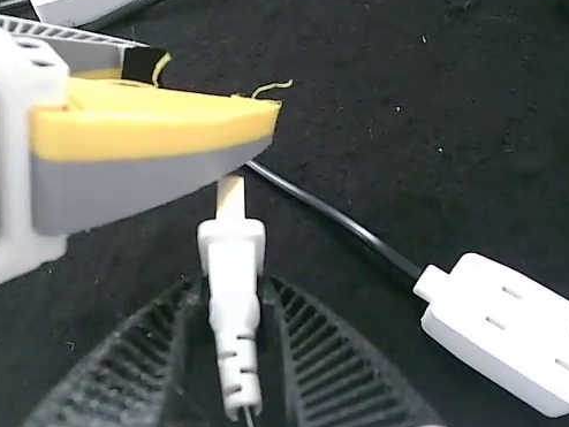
Okay, the white outlet socket at (x=520, y=332) versus point (x=252, y=366): which one's closer to the camera?
point (x=252, y=366)
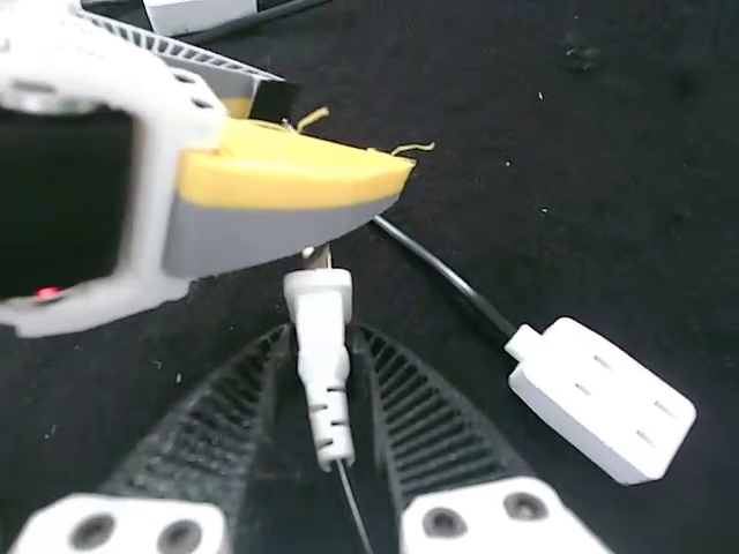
Okay, the white outlet socket at (x=602, y=397) versus point (x=319, y=423): which one's closer to the camera?
point (x=319, y=423)
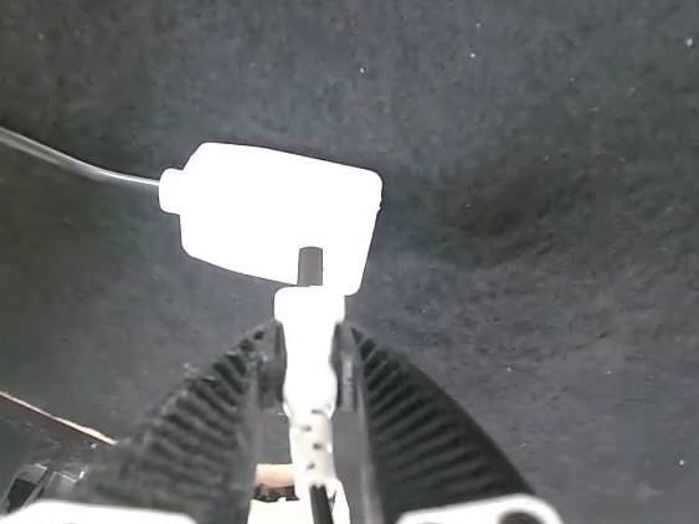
Okay, point (x=410, y=441) versus the plug at (x=309, y=311): which one's closer to the camera?
point (x=410, y=441)
